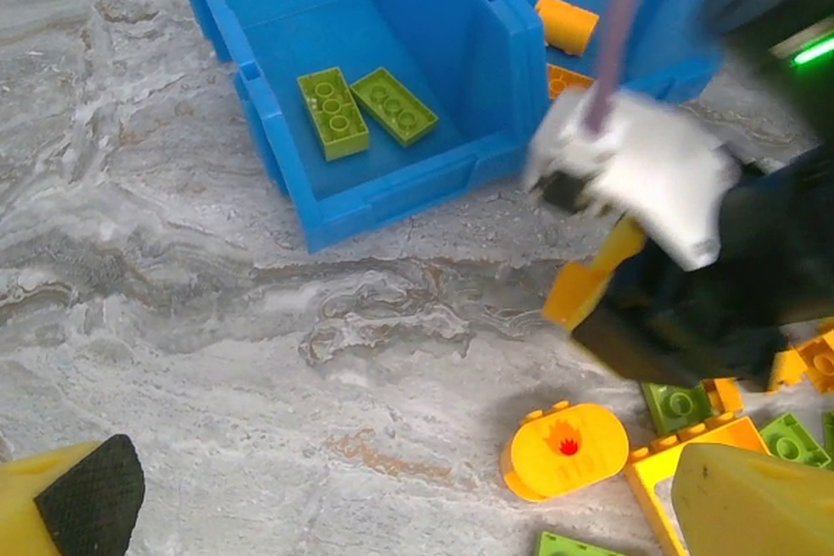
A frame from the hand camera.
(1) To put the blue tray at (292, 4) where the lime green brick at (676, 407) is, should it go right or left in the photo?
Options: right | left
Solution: right
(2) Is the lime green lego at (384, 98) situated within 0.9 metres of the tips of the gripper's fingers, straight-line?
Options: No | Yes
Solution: Yes
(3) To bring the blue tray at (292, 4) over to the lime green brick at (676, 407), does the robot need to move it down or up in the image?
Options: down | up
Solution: down
